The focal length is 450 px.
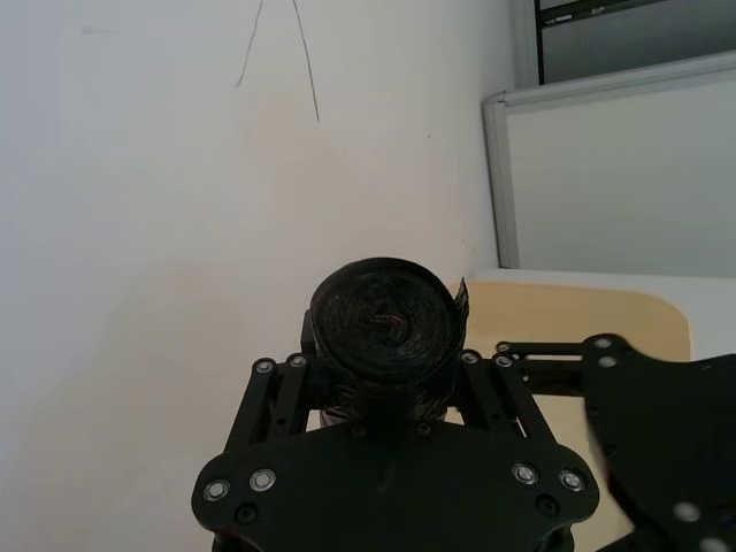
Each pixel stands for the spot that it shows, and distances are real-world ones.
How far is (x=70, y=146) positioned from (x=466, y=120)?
1.675 feet

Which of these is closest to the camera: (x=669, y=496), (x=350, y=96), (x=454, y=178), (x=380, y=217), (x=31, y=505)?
(x=669, y=496)

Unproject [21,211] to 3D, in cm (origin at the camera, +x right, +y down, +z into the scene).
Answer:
(-14.8, -2.9, 19.2)

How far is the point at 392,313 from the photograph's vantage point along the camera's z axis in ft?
0.437

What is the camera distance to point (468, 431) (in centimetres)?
11.6

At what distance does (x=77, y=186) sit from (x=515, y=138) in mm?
605

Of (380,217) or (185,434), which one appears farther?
(380,217)

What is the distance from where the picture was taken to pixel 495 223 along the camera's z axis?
74.3cm

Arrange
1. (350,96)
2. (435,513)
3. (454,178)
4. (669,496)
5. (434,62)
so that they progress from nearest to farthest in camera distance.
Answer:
(435,513)
(669,496)
(350,96)
(434,62)
(454,178)

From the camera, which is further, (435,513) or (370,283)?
(370,283)

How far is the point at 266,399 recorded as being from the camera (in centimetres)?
14.0

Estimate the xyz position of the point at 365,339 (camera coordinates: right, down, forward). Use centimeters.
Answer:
(-0.1, 1.7, 12.8)

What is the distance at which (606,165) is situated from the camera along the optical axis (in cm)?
64.1

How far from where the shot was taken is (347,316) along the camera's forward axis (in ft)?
0.434

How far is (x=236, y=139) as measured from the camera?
28.8 cm

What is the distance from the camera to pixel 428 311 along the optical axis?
0.133 m

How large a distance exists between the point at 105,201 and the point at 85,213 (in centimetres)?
1.1

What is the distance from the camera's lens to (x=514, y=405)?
136 millimetres

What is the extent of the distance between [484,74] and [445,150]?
187mm

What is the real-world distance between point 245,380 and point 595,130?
58.3 centimetres

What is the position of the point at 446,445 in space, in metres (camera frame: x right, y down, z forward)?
(0.020, 0.042, 0.112)

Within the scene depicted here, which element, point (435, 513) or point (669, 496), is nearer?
point (435, 513)

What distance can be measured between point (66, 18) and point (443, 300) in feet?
0.697
